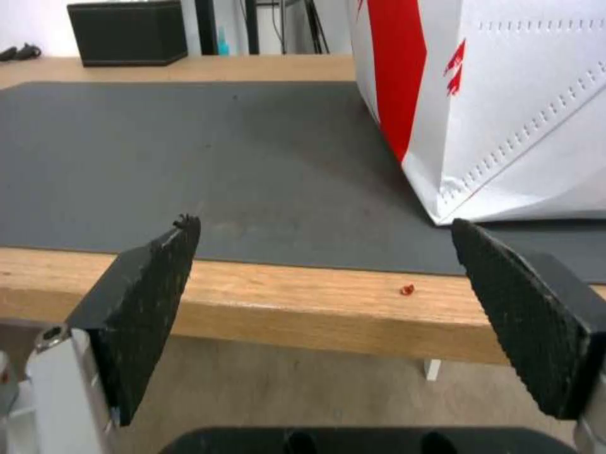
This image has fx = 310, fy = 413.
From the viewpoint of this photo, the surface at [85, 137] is 37.7 centimeters away.
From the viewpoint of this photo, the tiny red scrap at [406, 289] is 18.6 centimeters away.
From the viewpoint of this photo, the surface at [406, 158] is 24.2 centimeters away.
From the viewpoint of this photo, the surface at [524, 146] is 20.6 centimeters away.
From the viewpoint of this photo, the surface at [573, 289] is 8.0 centimeters away.
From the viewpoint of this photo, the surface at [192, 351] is 110.2 centimeters away.
